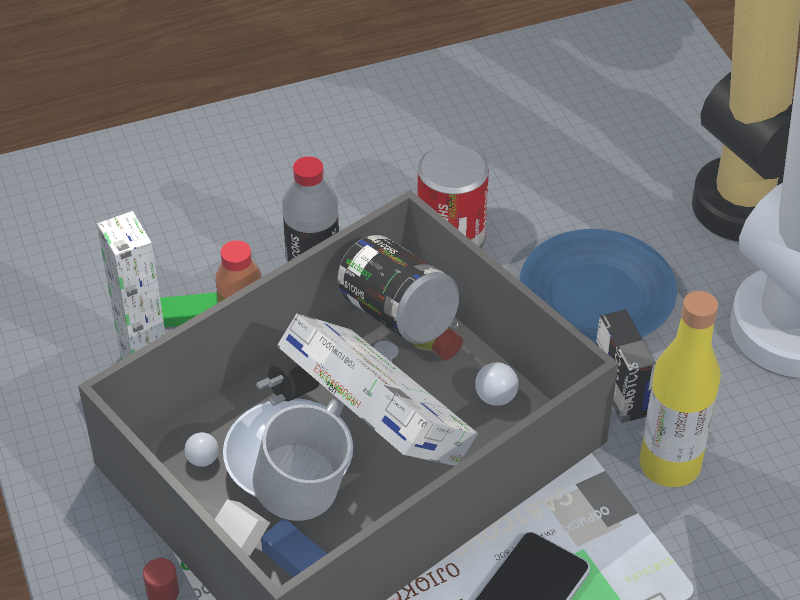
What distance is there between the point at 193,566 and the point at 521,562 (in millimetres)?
301

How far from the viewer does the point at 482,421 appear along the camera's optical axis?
5.702ft

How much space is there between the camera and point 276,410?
172.1cm

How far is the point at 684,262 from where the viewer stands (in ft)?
6.20

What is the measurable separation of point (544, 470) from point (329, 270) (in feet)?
0.98

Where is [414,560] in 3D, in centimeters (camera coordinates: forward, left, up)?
(159.4, -1.3, -23.6)

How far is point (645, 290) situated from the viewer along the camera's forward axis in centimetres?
185.3

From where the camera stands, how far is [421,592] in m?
1.61

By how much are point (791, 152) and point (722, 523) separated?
354 mm

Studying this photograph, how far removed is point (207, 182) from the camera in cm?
197.1

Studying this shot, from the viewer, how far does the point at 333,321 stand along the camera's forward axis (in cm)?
182.3

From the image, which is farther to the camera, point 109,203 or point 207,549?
point 109,203

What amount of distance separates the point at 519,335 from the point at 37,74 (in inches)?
78.08

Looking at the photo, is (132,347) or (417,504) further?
(132,347)

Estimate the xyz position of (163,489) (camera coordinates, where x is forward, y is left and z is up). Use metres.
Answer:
(1.564, 0.210, -0.169)

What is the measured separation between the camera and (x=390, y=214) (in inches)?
69.97

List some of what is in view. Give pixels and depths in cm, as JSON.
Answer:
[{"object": "box", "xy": [630, 364], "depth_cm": 168.6}, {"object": "cylinder", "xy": [160, 580], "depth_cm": 157.8}]

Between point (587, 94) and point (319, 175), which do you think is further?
point (587, 94)
